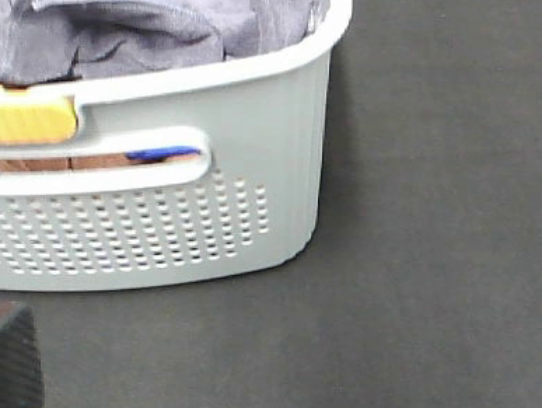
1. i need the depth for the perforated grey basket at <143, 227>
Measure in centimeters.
I'd estimate 37.6 centimeters.
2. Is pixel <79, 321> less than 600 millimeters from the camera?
yes
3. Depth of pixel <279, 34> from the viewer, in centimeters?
I'd say 45.5 centimeters.
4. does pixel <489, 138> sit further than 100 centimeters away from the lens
no
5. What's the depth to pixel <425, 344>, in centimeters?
Pixel <425, 344> sits about 41.7 centimeters away.
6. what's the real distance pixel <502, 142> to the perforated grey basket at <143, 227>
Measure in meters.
Roughly 0.277 meters.
